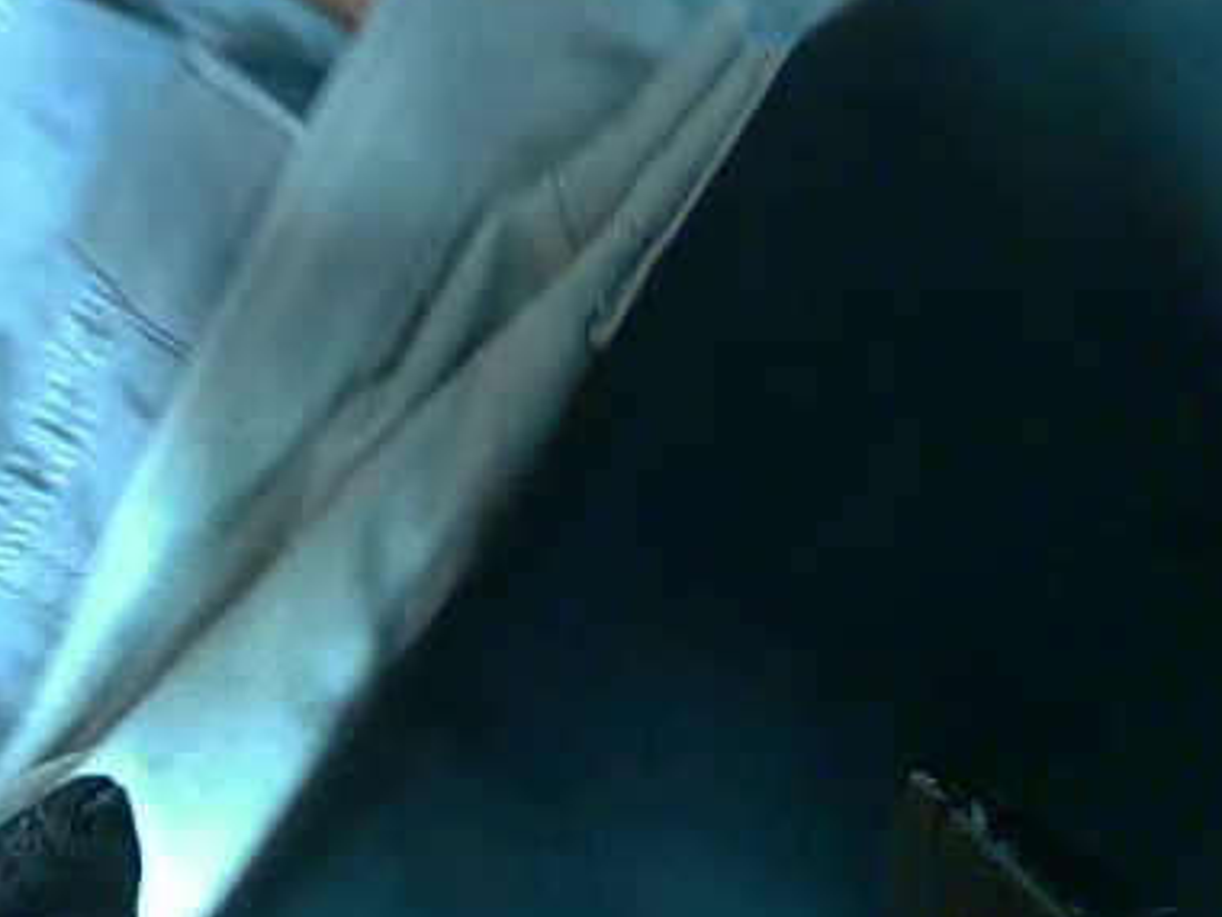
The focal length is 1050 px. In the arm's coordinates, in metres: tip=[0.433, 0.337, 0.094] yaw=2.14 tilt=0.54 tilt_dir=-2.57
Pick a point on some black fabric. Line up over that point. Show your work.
Black fabric: pixel (1027, 506)
Where the gripper would land: (510, 725)
Error right in the picture ≈ 0.082 m
Error up in the picture ≈ 0.033 m
Picture right, in the arm's axes = (cos(yaw), sin(yaw)) = (cos(2.14), sin(2.14)) = (-0.539, 0.842)
Picture up, in the arm's axes = (-sin(yaw), cos(yaw)) = (-0.842, -0.539)
Move = error right · picture right + error up · picture up = 0.082 · (-0.539, 0.842) + 0.033 · (-0.842, -0.539) = (-0.072, 0.051) m
Target = tip + move = (0.433, 0.337) + (-0.072, 0.051) = (0.361, 0.388) m
Length of the move = √((-0.072)² + 0.051²) = 0.088 m
Lined up already (within 0.02 m)? 0.088 ≥ 0.02, so no
